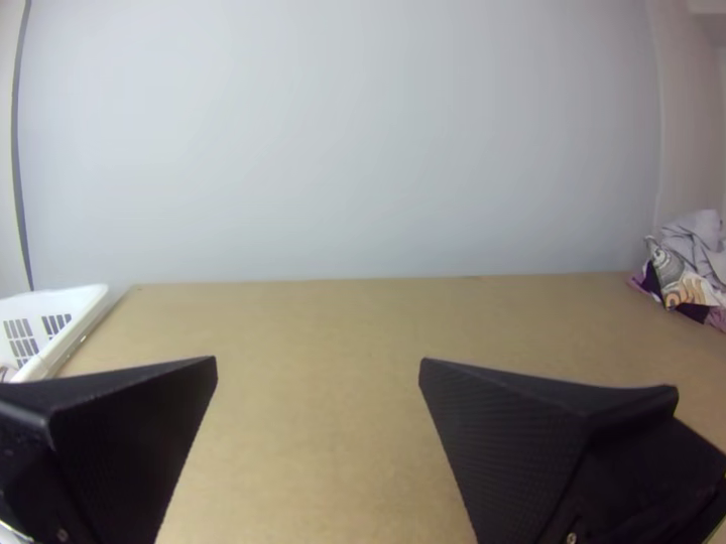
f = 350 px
Prompt: Compute the depth of the spot at pixel (74, 234) in camera coordinates. In meters, please. Just the number.
Response: 0.56

Prompt: What's the z-distance of the spot at pixel (243, 349) from the camera? In meters, please. Just the number.
Response: 0.36

Prompt: Which object lies further away from the lens, the spot at pixel (325, 417) or the spot at pixel (334, 35)?
Response: spot at pixel (334, 35)

Prompt: the depth at the spot at pixel (473, 174)? In meters, please. Just the number.
Response: 0.70

Prompt: What distance is the spot at pixel (78, 492) from the camera at? In meters, please. Just the number.
Response: 0.03

Prompt: If you measured straight from the spot at pixel (74, 234) to the spot at pixel (50, 121) with a ruler, what would you get? In meters, please. Just the number.
Response: 0.27

Prompt: How far back from the lens is the spot at pixel (50, 121)? In meters, please. Just the number.
Response: 0.46

